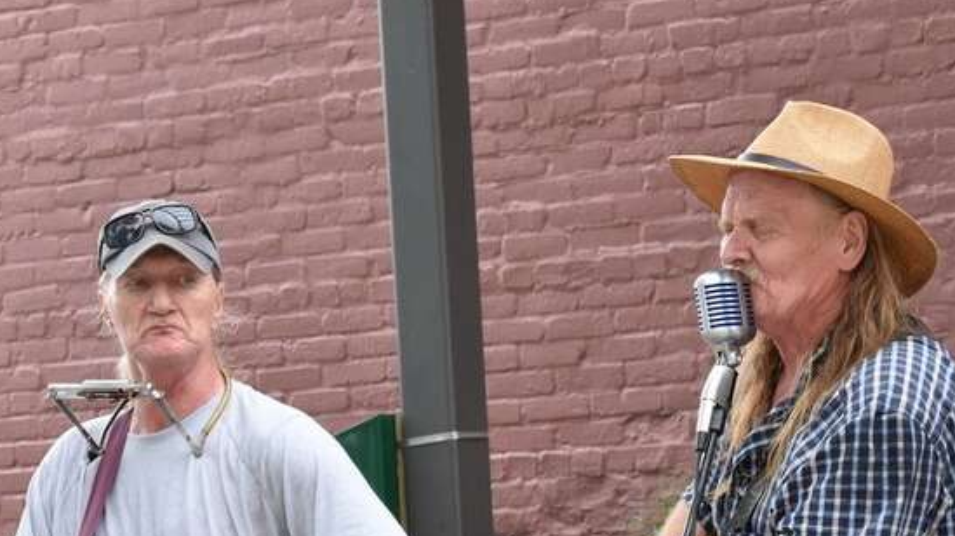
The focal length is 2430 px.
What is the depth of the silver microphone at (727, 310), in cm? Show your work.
Edge pixels: (723, 268), (723, 352)
Actual span parallel to the image plane: about 11.4 cm
Span in pixels = 352 - 268 = 84 px
Distance from the camera = focal length * actual span / span in pixels = 2430 * 11.4 / 84 = 329.8 cm
